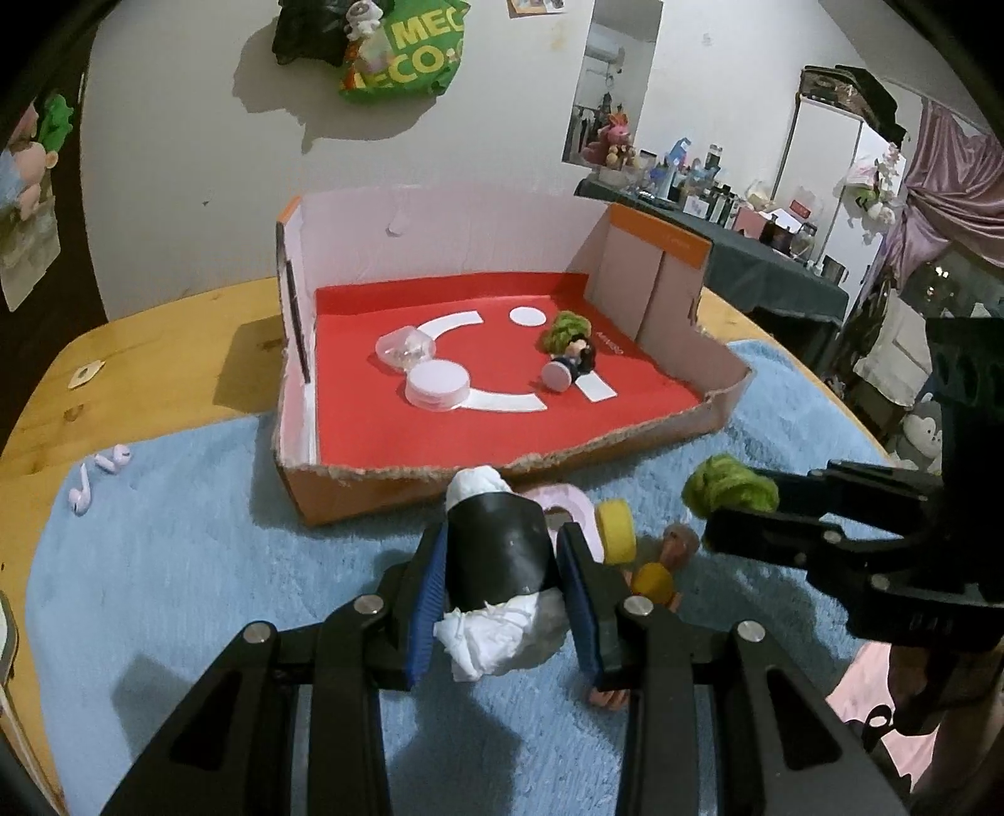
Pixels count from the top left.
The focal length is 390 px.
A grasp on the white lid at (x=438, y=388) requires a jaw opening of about 3.9 centimetres.
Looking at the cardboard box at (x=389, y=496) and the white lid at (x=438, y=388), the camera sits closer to the cardboard box.
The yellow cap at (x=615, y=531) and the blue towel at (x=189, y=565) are 20.2 centimetres apart.
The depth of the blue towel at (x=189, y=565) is 13.0 centimetres.
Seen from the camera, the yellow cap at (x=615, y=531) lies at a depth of 15.8 centimetres.
